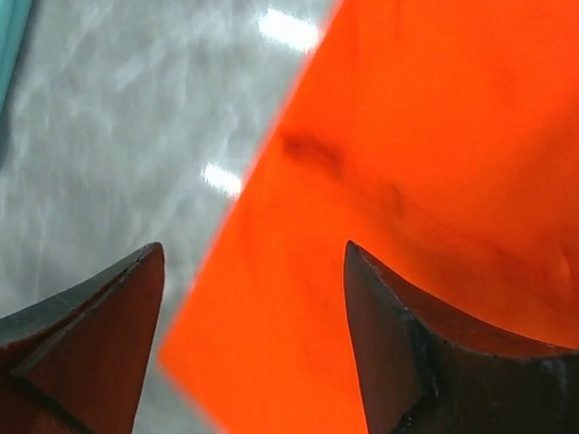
The z-distance from the camera to pixel <544, 266> is 0.185 m.
The distance between the camera and pixel <53, 322> comes out to 0.080 m.
From where the picture was taken, pixel <157, 73> is about 0.258 m away.
The distance between the lens and pixel <37, 105> is 0.300 m.
Seen from the camera, pixel <55, 12> lies at a depth of 0.280 m.
The depth of pixel <118, 139> is 0.277 m.
Pixel <230, 381> lies at roughly 0.259 m from the camera.
